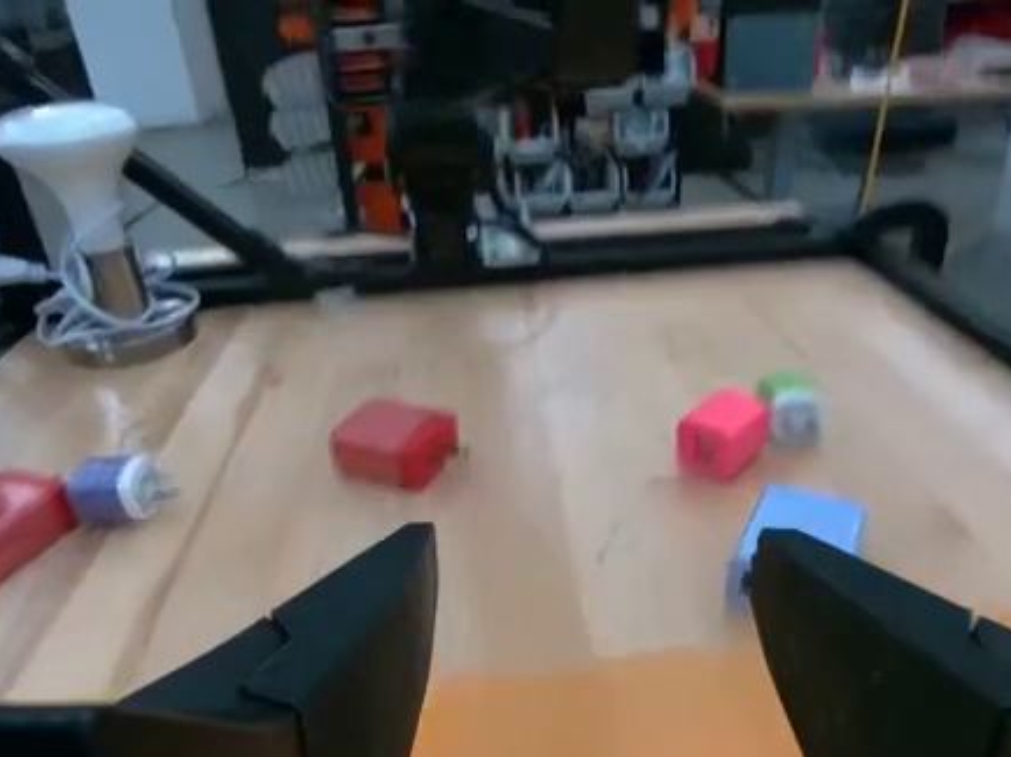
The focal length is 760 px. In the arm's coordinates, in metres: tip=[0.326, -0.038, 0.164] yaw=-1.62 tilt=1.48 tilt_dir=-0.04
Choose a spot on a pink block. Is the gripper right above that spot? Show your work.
Pink block: at (725, 427)
Going straight down, the gripper lands: below the image
Error right in the image ≈ 0.086 m
Error up in the image ≈ 0.253 m
Image right, in the arm's axes = (cos(yaw), sin(yaw)) = (cos(-1.62), sin(-1.62)) = (-0.049, -0.999)
Image up, in the arm's axes = (-sin(yaw), cos(yaw)) = (0.999, -0.049)
Move = error right · image right + error up · image up = 0.086 · (-0.049, -0.999) + 0.253 · (0.999, -0.049) = (0.249, -0.098) m
Target = tip + move = (0.326, -0.038) + (0.249, -0.098) = (0.575, -0.136) m
Length of the move = √(0.249² + (-0.098)²) = 0.268 m
Lined up (within 0.02 m)? 0.268 ≥ 0.02, so no
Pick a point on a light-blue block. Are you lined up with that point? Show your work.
Light-blue block: at (802, 511)
Going straight down, the gripper lands: below the image
Error right in the image ≈ 0.103 m
Error up in the image ≈ 0.185 m
Image right, in the arm's axes = (cos(yaw), sin(yaw)) = (cos(-1.62), sin(-1.62)) = (-0.049, -0.999)
Image up, in the arm's axes = (-sin(yaw), cos(yaw)) = (0.999, -0.049)
Move = error right · image right + error up · image up = 0.103 · (-0.049, -0.999) + 0.185 · (0.999, -0.049) = (0.180, -0.112) m
Target = tip + move = (0.326, -0.038) + (0.180, -0.112) = (0.506, -0.150) m
Length of the move = √(0.180² + (-0.112)²) = 0.212 m
Lined up (within 0.02 m)? 0.212 ≥ 0.02, so no
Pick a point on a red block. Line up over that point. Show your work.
Red block: at (392, 441)
Going straight down, the gripper lands: below the image
Error right in the image ≈ -0.086 m
Error up in the image ≈ 0.260 m
Image right, in the arm's axes = (cos(yaw), sin(yaw)) = (cos(-1.62), sin(-1.62)) = (-0.049, -0.999)
Image up, in the arm's axes = (-sin(yaw), cos(yaw)) = (0.999, -0.049)
Move = error right · image right + error up · image up = -0.086 · (-0.049, -0.999) + 0.260 · (0.999, -0.049) = (0.264, 0.073) m
Target = tip + move = (0.326, -0.038) + (0.264, 0.073) = (0.590, 0.035) m
Length of the move = √(0.264² + 0.073²) = 0.274 m
Lined up before moving (within 0.02 m)? 0.274 ≥ 0.02, so no
